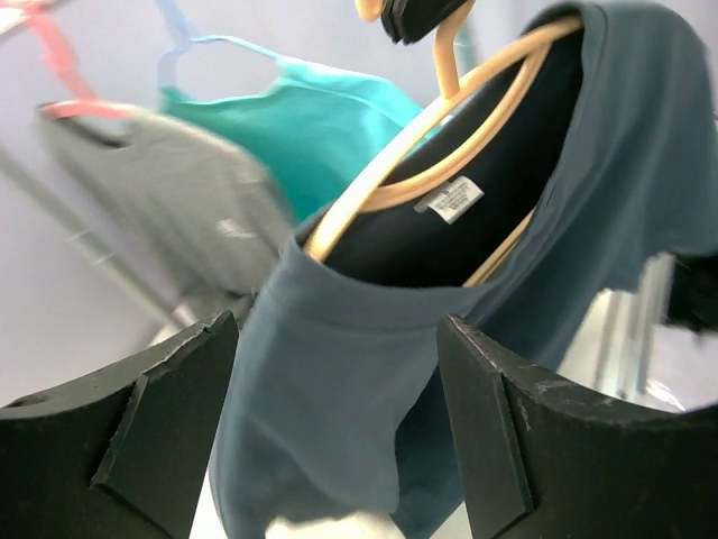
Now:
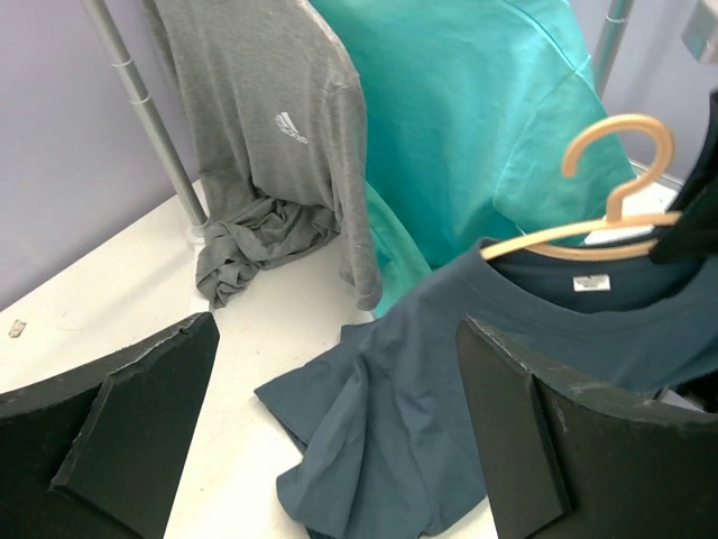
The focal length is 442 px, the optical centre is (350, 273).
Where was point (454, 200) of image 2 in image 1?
hidden
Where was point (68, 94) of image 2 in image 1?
[44, 277]
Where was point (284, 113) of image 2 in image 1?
[224, 221]
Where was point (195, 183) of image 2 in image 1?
[180, 307]
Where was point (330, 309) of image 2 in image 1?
hidden
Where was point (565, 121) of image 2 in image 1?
hidden
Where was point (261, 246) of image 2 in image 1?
hidden
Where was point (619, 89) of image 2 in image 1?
hidden
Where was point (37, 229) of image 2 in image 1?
hidden
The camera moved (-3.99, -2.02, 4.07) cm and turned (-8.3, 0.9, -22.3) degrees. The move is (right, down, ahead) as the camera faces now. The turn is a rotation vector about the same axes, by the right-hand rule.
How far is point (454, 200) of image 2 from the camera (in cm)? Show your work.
Match in image 1: hidden, so can't triangulate
Depth by eye ≈ 49.4 cm
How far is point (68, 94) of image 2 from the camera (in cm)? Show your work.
Match in image 1: (44, 277)
Lens distortion: small
Corrected for the turn = (44, 277) rotated by (8.3, -0.9, 22.3) degrees = (60, 91)
Disparity in x = 60 - 68 = -8 px, too small to triangulate
Depth by eye ≈ 58.7 cm
